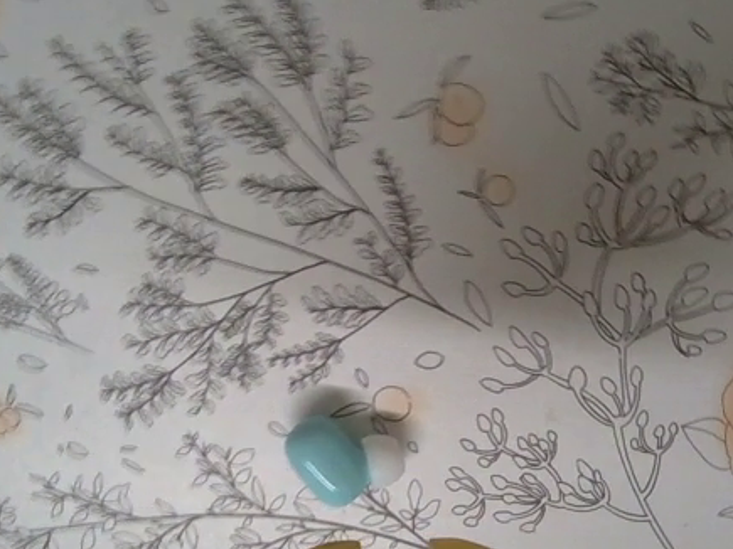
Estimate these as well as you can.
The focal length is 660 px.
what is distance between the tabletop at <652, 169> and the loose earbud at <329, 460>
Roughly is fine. 10 centimetres
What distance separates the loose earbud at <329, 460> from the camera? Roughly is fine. 15 centimetres
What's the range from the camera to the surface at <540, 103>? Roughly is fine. 14 centimetres
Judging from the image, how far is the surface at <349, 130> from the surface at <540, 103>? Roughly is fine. 4 centimetres
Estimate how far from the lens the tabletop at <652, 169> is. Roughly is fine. 14 centimetres
